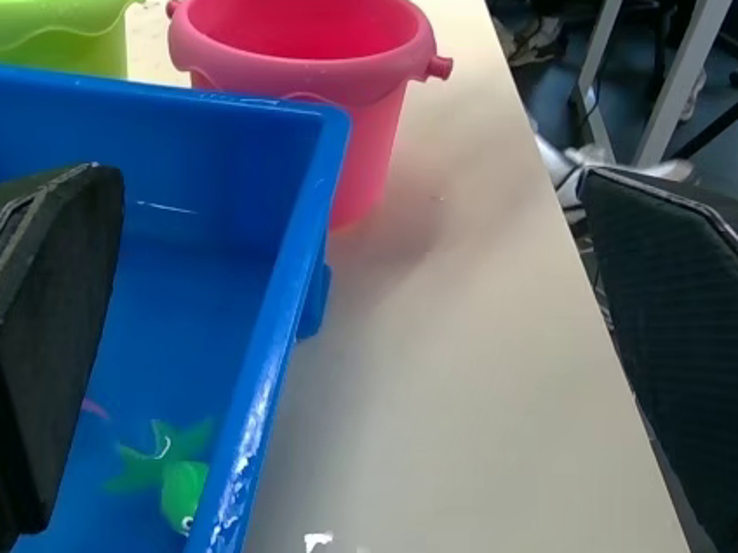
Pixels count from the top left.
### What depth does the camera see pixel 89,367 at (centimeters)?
8.3 centimeters

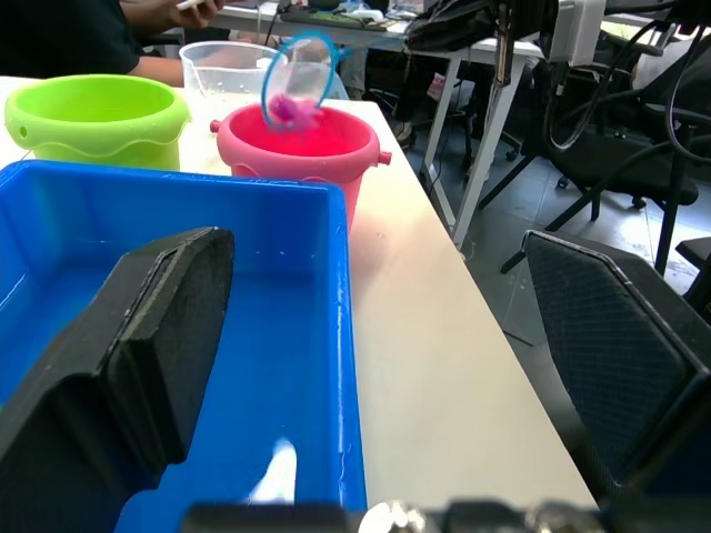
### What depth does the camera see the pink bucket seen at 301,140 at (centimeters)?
33.7 centimeters

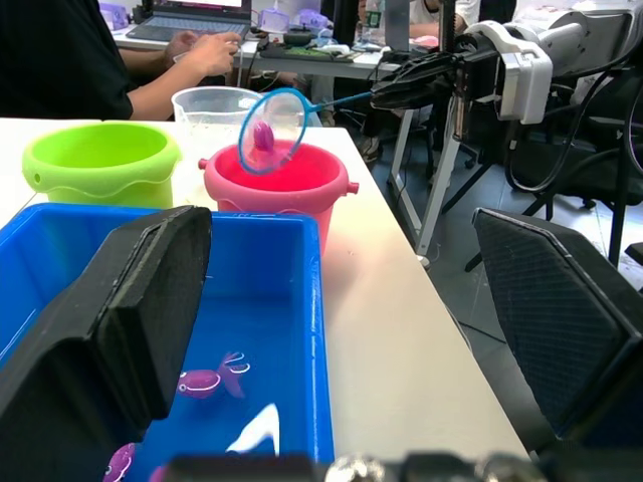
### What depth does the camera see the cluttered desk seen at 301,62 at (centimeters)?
105.9 centimeters

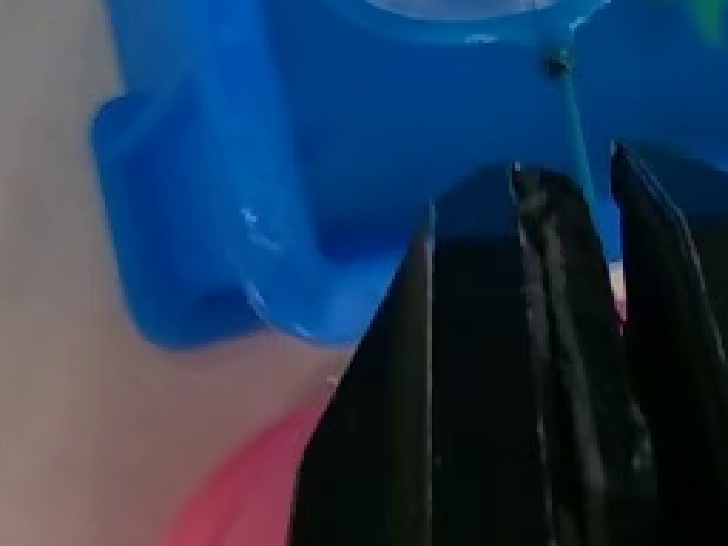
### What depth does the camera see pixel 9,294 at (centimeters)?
20.2 centimeters

